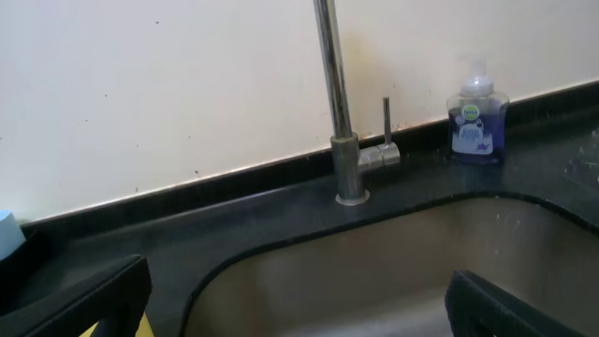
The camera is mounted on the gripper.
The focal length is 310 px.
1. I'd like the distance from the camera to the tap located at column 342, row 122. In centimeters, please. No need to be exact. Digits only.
41
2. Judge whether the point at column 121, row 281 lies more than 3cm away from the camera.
Yes
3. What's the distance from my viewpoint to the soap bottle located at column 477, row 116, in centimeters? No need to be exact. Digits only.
44
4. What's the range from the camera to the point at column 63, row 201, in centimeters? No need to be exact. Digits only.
48
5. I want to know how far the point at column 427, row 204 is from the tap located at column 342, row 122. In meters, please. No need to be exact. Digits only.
0.16
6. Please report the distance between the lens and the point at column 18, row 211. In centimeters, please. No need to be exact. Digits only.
48
